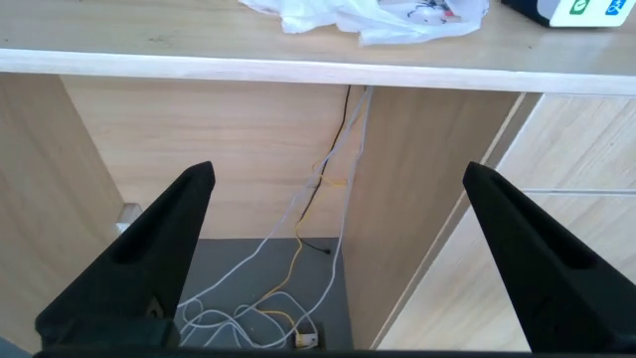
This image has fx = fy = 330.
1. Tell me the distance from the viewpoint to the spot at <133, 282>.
~0.08 meters
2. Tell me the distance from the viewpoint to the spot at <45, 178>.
~0.71 meters
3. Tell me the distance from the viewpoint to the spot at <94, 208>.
~0.89 meters
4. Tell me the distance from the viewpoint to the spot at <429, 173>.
~0.50 meters
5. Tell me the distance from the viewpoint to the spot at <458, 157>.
~0.41 meters
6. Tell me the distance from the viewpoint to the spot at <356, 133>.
~0.89 meters
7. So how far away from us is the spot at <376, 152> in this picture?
~0.78 meters
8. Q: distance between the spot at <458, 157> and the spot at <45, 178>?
~0.83 meters
